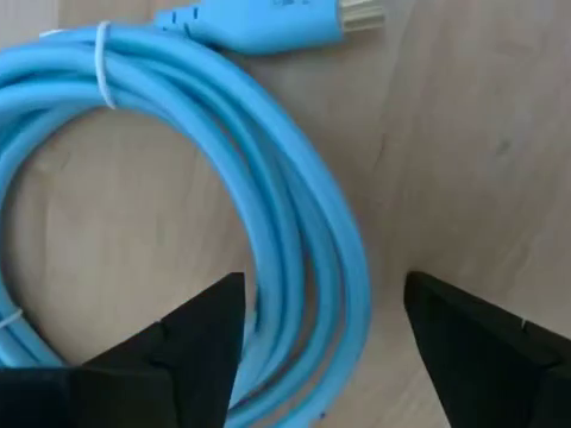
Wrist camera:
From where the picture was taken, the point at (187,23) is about 9cm away.
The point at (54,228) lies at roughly 12cm from the camera.
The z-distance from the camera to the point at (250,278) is 11cm.
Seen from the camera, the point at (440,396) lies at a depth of 9cm.
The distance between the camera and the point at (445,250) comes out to 10cm.
